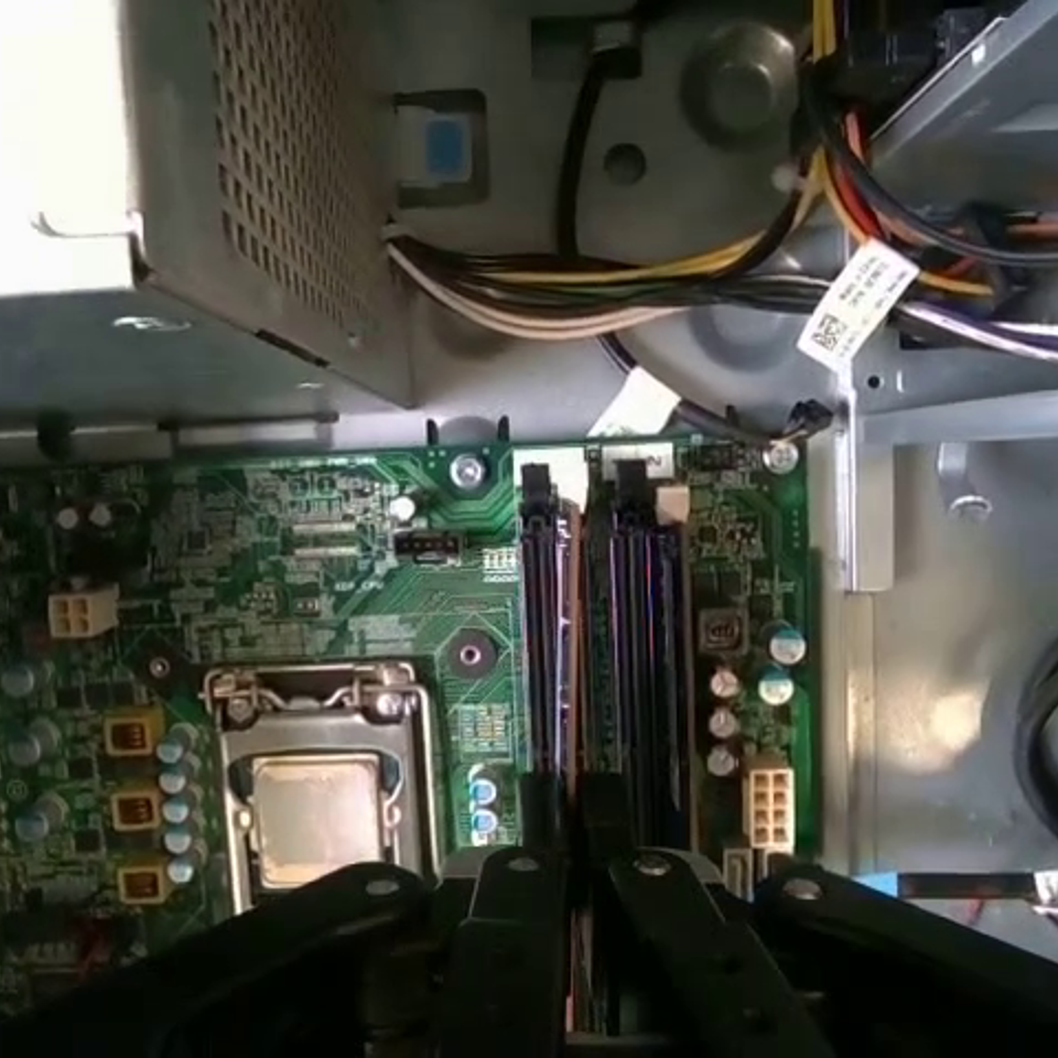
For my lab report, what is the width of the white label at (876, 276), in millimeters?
13
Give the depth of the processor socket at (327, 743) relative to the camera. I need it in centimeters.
20.5
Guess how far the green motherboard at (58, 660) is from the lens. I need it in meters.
0.209
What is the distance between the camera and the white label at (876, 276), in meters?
0.170
